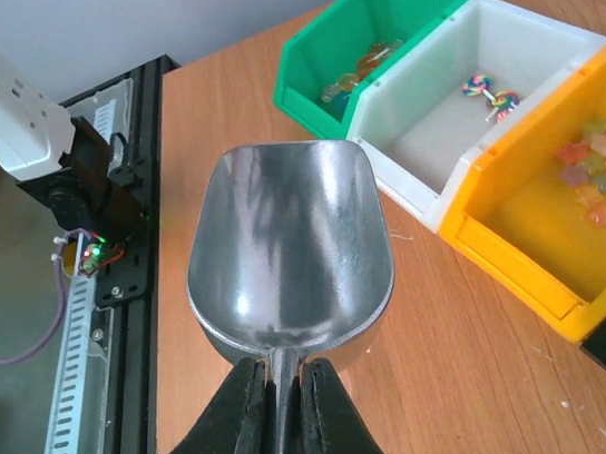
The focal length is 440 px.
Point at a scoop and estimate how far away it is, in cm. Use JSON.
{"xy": [292, 274], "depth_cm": 11.6}
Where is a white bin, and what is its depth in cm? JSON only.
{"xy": [420, 131], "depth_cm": 43.1}
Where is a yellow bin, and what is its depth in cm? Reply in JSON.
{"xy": [515, 220], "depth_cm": 35.5}
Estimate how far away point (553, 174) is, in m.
0.360
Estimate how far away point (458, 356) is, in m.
0.328
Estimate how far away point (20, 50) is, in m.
0.659
